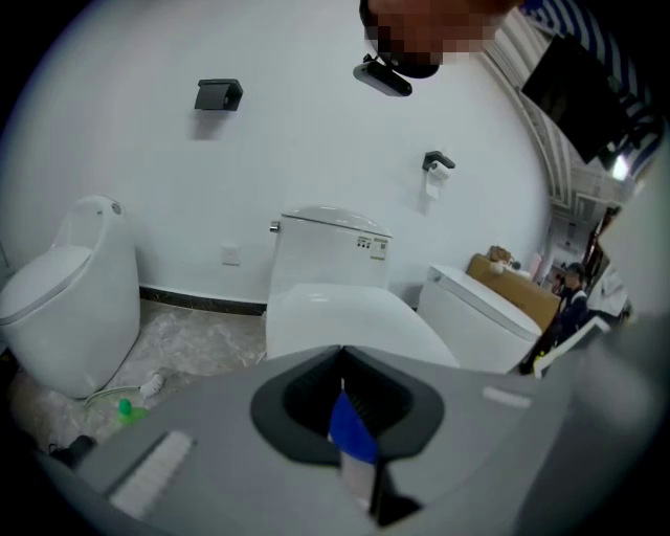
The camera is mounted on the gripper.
At which pixel can you see any tank, and how far away, in cm? Format: JSON Answer: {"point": [331, 247], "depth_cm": 48}
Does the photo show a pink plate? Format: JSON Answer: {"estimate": false}
